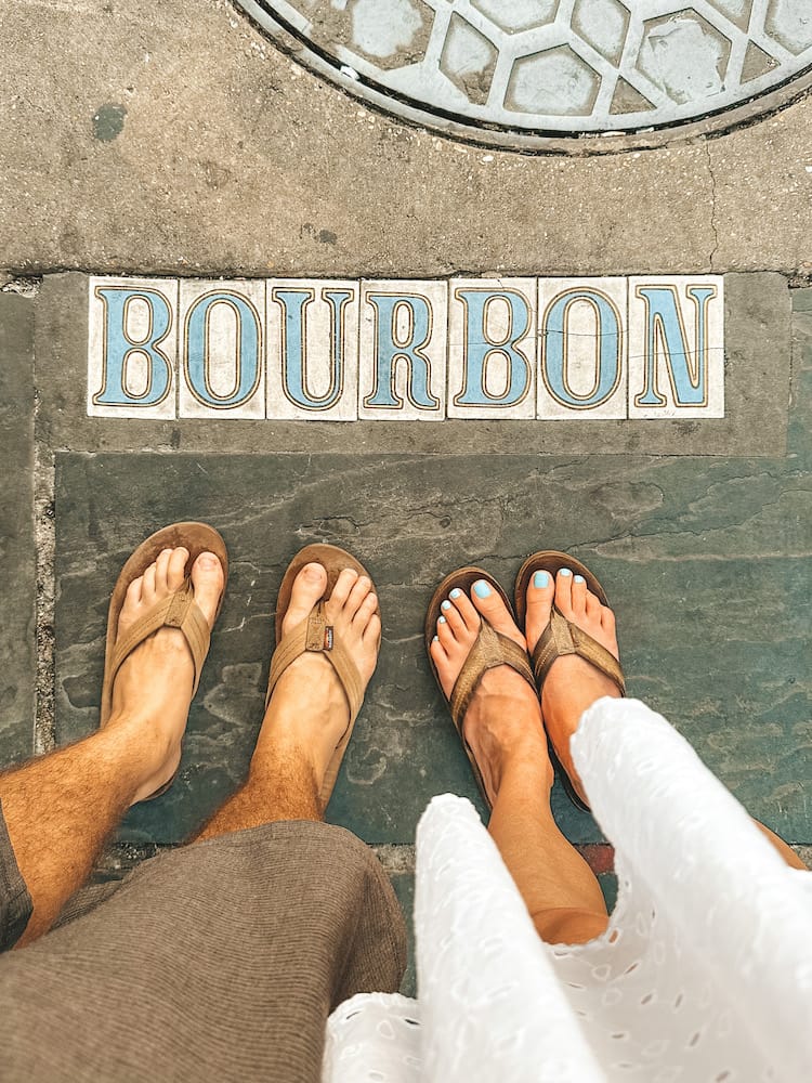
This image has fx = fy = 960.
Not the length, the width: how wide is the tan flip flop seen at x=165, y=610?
About 10.6cm
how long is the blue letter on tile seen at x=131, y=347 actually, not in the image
About 12.0cm
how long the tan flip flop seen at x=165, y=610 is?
About 29.0cm
